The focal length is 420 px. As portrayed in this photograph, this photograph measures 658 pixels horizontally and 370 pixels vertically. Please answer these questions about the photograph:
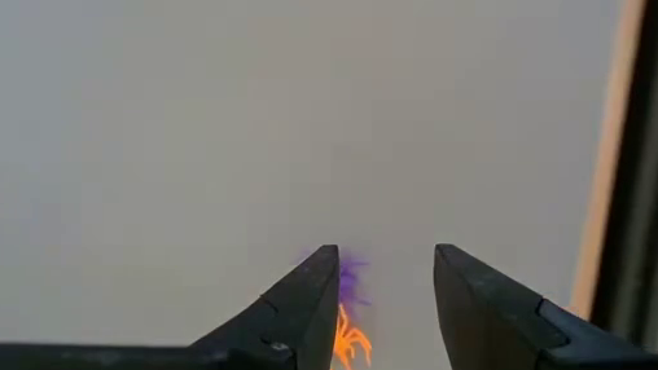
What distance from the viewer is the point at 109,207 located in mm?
191

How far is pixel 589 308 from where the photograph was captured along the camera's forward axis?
177mm

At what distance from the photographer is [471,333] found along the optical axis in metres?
0.078

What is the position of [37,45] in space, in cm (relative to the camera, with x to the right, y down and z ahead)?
(-13.0, -6.2, 18.8)

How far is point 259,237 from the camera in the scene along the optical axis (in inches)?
7.32

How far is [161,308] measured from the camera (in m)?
0.193

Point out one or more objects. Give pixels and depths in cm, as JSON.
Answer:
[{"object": "purple spider", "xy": [350, 277], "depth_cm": 18.4}, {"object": "desk", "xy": [240, 109], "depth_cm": 18.2}, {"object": "orange spider", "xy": [348, 342], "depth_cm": 18.6}]

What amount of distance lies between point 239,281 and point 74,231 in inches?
3.17

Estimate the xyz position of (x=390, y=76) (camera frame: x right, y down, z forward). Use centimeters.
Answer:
(2.6, -4.6, 17.6)

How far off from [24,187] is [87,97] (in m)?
0.053

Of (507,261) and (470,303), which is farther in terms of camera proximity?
(507,261)

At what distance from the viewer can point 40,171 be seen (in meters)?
0.193

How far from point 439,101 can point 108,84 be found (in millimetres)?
145

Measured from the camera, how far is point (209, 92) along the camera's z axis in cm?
18.3

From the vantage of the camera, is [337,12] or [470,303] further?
[337,12]

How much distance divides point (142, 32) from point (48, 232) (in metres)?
0.102

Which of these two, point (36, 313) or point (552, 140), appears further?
point (36, 313)

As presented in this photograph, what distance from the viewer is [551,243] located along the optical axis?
17.5 cm
